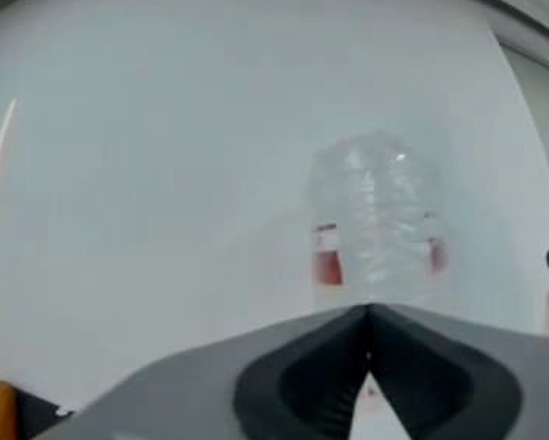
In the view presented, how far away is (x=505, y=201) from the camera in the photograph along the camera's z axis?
611 millimetres

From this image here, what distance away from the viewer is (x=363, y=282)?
33.8cm

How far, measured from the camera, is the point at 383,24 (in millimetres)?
769

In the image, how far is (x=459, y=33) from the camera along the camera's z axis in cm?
76.6

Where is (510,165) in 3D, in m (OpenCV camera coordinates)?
(0.959, -0.213, 0.634)

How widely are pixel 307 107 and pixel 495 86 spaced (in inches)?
39.40

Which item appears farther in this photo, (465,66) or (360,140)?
(465,66)

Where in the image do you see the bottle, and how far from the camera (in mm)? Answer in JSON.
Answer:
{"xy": [379, 216], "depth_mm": 345}

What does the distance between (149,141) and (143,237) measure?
27.6 centimetres

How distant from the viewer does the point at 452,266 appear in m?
0.593

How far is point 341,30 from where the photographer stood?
0.763 meters

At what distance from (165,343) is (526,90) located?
2241mm

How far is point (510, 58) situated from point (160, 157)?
2188 millimetres

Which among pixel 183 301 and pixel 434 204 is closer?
pixel 434 204

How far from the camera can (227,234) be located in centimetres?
64.6

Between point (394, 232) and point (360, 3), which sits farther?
point (360, 3)

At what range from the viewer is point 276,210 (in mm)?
648

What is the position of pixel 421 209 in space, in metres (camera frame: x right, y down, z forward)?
(0.249, -0.015, 0.352)
